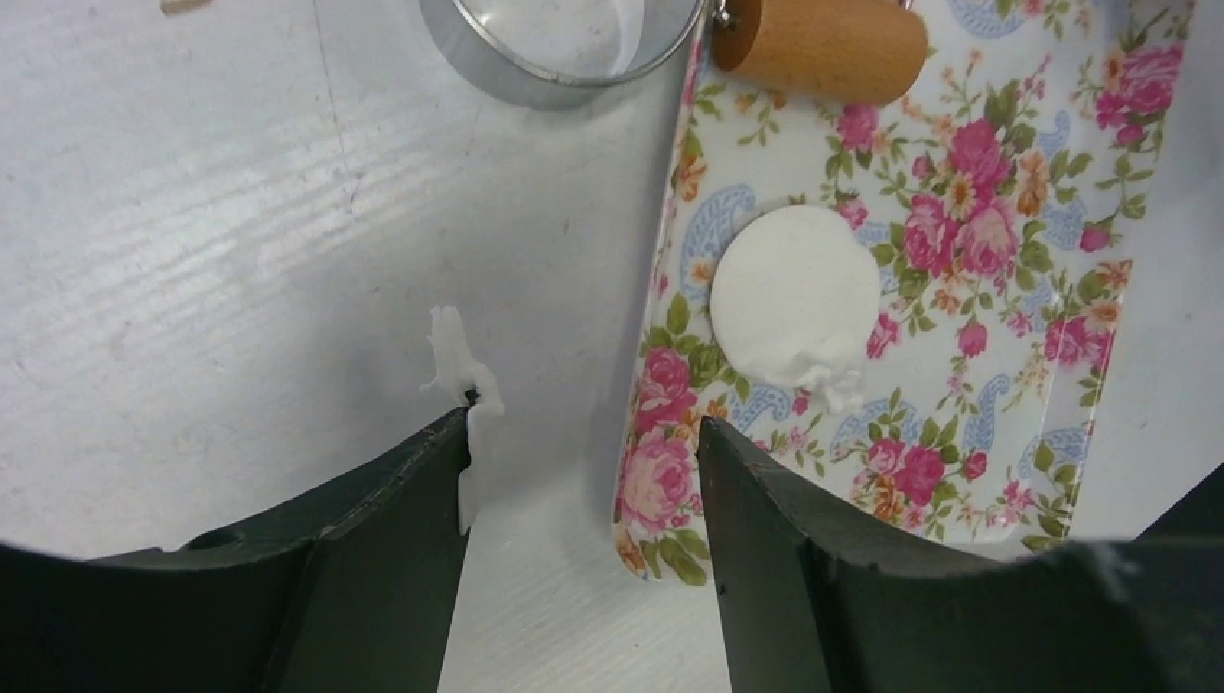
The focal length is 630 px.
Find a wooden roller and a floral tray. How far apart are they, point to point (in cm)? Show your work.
Wooden roller: at (823, 44), depth: about 17.3 cm
Floral tray: at (1011, 289), depth: about 25.2 cm
Offset across the image: about 12.0 cm
Depth offset = 25.2 - 17.3 = 7.9 cm
Total distance = sqrt(offset across the image^2 + depth offset^2) = sqrt(12.0^2 + 7.9^2) = 14.4 cm
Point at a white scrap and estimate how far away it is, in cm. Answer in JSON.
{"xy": [461, 360], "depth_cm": 17.7}
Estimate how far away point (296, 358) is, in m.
0.16
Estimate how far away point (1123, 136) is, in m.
0.26
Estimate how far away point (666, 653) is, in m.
0.22
